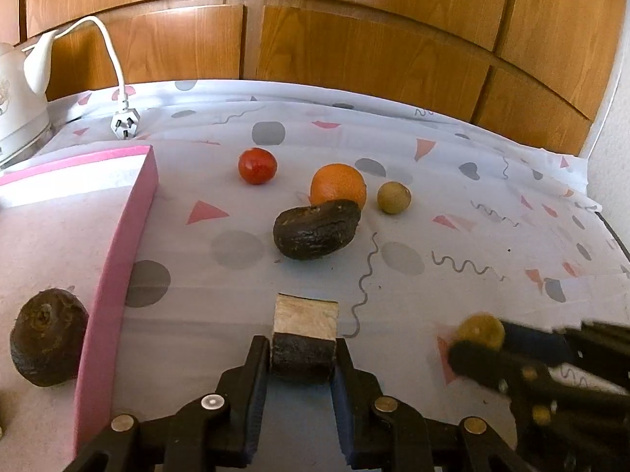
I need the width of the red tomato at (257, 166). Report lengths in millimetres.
28 millimetres.
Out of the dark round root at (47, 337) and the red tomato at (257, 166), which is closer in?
The dark round root.
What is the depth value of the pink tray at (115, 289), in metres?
0.113 metres.
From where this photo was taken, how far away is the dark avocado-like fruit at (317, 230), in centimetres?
14.7 centimetres.
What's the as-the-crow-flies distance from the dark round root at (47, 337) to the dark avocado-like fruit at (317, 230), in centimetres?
13.2 centimetres.
